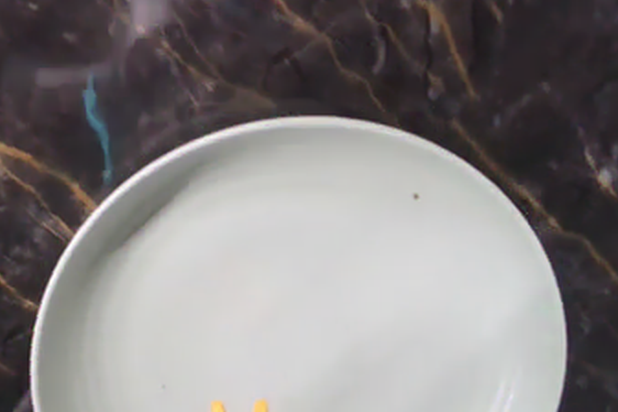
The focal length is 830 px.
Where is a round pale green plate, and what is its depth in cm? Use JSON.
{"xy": [301, 257], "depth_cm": 31.6}
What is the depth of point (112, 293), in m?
0.312
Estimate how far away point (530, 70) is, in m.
0.300
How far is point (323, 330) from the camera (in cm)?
32.7
